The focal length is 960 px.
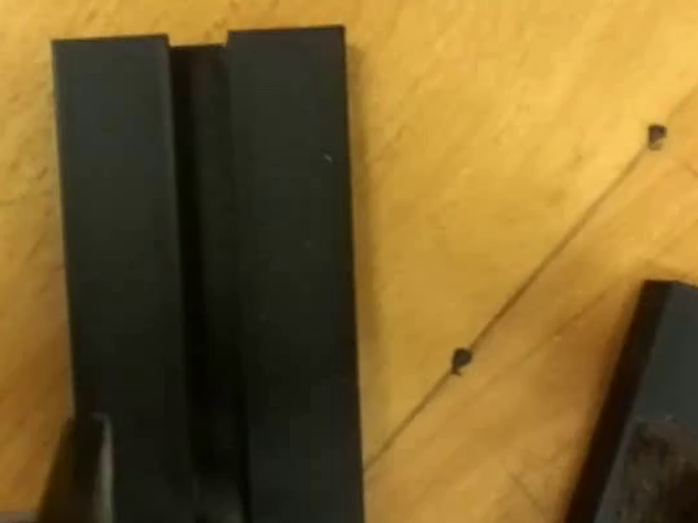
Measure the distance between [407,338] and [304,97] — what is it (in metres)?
0.06

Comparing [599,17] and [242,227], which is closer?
[242,227]

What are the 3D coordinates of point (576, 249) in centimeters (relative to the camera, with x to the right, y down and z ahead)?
(5.2, -0.2, 23.6)

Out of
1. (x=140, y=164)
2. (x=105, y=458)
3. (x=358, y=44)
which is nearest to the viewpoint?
(x=105, y=458)

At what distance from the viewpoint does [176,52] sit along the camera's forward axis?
21.8cm

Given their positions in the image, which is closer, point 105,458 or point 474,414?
point 105,458

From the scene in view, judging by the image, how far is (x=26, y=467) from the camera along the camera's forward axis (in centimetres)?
21.7

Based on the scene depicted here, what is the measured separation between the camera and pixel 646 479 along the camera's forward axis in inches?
6.32

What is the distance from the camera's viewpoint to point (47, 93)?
8.52 inches

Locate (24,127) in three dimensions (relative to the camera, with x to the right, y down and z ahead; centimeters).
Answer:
(-7.5, -3.2, 21.6)

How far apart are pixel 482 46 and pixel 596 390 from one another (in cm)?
8.5

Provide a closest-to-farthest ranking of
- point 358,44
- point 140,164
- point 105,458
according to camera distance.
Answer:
point 105,458
point 140,164
point 358,44

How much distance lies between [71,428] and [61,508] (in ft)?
0.08

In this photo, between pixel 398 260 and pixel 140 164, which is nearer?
pixel 140 164

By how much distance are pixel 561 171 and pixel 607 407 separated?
0.06 meters

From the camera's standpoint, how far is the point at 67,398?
0.718 ft

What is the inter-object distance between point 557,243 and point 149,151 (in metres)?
0.10

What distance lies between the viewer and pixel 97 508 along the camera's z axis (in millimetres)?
123

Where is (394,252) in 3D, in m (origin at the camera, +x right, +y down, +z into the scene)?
(0.010, -0.002, 0.230)

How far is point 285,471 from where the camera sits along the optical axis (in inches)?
8.38

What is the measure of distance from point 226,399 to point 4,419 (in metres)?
0.05

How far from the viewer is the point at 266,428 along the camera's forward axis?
0.696 ft

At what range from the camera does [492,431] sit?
0.23 metres
